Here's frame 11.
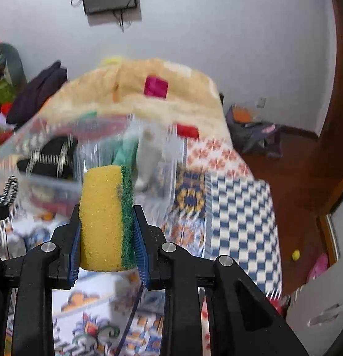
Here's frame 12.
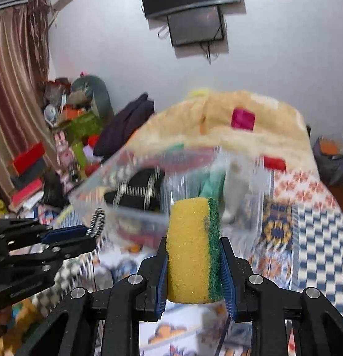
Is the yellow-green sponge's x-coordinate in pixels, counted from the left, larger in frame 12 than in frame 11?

yes

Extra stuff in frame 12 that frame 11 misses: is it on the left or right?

left

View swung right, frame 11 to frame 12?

no

